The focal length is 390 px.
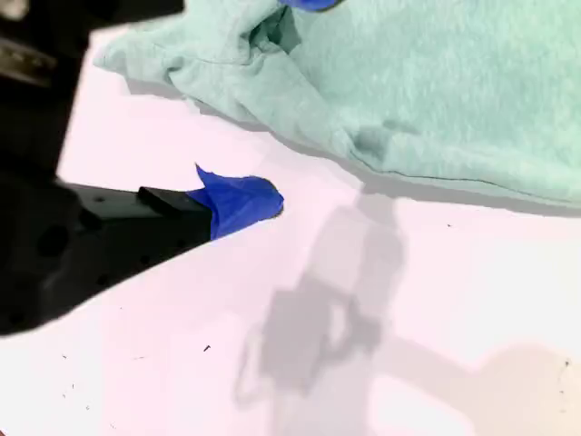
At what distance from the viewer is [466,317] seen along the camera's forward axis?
0.14 m

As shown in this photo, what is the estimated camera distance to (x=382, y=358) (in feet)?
0.50

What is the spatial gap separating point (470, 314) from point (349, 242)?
5.5 cm

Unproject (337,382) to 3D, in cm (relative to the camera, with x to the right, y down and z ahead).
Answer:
(1.1, 7.7, 16.0)

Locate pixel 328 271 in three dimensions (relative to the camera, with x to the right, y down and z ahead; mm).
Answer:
(8, 30, 171)

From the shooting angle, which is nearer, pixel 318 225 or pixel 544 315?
pixel 544 315

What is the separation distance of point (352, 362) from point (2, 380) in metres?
0.30

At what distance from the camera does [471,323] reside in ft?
0.45

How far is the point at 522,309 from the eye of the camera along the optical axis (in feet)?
0.43

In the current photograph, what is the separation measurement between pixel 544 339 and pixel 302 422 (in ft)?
0.32

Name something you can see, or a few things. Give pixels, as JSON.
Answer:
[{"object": "cloth", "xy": [436, 82]}]

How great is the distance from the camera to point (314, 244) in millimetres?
178

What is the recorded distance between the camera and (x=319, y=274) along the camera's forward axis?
0.17 metres

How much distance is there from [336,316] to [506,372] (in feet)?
0.21

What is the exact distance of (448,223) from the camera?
14.9cm

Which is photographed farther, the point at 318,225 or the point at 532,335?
the point at 318,225

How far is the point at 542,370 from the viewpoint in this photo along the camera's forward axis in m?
0.13
